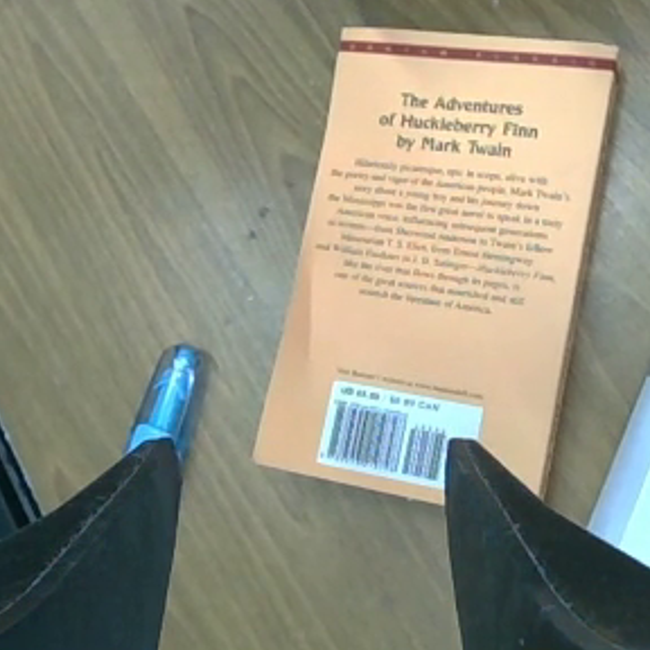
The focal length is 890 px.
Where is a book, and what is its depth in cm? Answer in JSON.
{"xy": [457, 188], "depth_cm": 33.1}
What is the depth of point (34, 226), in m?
0.426
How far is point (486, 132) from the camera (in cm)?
32.9
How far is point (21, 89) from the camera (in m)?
0.437
